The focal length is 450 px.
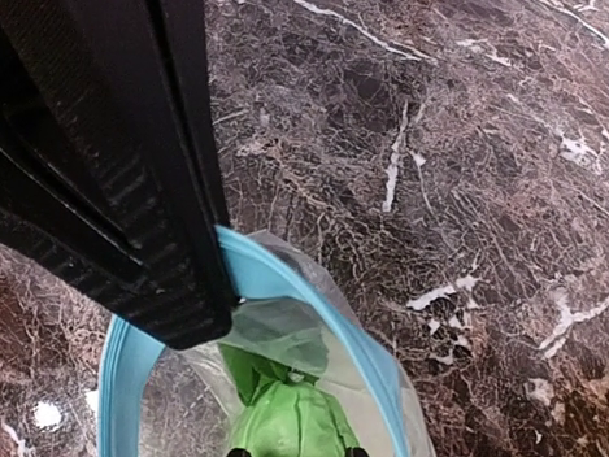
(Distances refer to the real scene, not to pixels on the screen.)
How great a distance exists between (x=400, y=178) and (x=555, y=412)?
0.150 m

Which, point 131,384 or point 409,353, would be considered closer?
point 131,384

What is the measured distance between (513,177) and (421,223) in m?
0.068

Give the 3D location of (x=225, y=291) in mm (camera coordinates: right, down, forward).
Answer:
(-13, 10, 71)

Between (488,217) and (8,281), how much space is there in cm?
28.6

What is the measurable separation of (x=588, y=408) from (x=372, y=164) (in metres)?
0.178

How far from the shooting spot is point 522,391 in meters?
0.184

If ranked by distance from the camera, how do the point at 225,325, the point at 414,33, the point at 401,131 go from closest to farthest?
the point at 225,325
the point at 401,131
the point at 414,33

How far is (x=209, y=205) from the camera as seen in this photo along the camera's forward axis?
6.6 centimetres

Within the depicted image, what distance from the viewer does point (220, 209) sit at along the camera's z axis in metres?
0.069

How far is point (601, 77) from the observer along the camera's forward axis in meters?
0.285

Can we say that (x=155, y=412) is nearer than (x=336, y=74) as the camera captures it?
Yes

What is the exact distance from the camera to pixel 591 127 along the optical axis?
10.24 inches

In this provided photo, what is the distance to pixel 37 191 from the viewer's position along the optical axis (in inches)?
2.66

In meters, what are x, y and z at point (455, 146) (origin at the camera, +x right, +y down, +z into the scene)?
(0.091, -0.050, 0.257)

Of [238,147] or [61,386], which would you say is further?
[238,147]

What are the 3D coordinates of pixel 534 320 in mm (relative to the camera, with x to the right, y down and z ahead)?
(116, 45, 201)

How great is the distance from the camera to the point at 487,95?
0.277m

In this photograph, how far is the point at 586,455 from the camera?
0.541 ft

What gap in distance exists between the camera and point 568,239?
8.69 inches

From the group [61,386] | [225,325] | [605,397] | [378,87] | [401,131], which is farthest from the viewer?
[378,87]

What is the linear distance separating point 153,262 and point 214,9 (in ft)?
1.142

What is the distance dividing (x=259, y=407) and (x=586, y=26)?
1.346 ft
